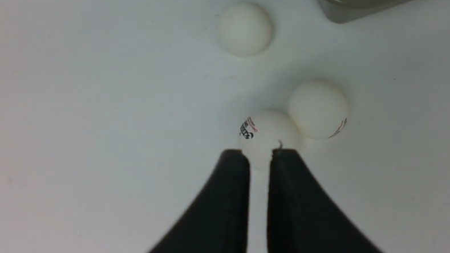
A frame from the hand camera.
Question: Tell me if the off-white ball located at [244, 27] is wider than 3 inches.
Answer: no

Question: For this image, determine the depth of the off-white ball located at [244, 27]. In inches, please. A rough figure will do. Digits only.
Answer: 14

